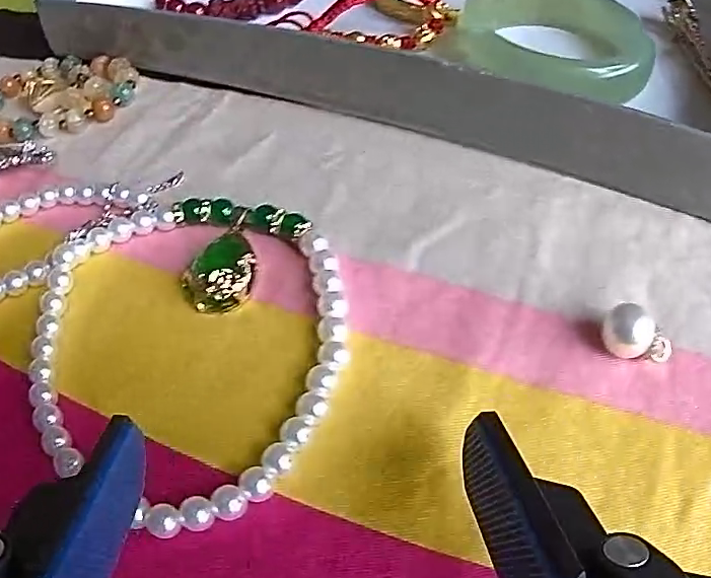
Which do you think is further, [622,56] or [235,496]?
[622,56]

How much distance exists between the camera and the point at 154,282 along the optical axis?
167 mm

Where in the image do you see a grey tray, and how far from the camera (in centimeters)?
(400, 90), 18.9 centimeters

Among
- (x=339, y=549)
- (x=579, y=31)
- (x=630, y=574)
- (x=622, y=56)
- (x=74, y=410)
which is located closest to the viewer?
(x=630, y=574)

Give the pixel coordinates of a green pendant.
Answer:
(222, 273)

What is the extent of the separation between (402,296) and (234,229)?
0.052 m

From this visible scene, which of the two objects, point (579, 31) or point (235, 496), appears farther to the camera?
point (579, 31)

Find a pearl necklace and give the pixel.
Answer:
(325, 335)

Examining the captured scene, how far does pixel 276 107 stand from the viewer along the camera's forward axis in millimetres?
213

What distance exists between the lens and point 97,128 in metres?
0.214

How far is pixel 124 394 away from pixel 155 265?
4.2cm

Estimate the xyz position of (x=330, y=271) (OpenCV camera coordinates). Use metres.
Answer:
(-0.006, -0.005, 0.159)

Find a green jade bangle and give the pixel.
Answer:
[606,72]

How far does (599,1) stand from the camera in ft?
0.729

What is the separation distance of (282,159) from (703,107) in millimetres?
159

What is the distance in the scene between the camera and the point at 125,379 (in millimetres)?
148

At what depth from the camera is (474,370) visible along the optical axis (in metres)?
0.146

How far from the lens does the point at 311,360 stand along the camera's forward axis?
0.150 meters

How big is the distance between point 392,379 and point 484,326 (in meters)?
0.028

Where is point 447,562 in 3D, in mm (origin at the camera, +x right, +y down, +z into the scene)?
(20, 56, 119)

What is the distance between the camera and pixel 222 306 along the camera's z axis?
15.9cm
